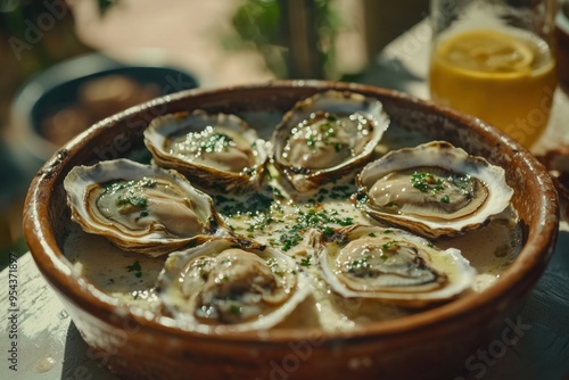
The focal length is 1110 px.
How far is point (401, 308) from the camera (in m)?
0.545
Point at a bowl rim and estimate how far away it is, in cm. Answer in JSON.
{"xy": [397, 325], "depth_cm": 50.4}
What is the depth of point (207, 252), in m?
0.576
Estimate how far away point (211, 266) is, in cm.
56.1
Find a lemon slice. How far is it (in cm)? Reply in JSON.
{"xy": [488, 52], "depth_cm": 73.3}
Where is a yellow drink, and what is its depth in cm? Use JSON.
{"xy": [496, 80], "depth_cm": 71.6}
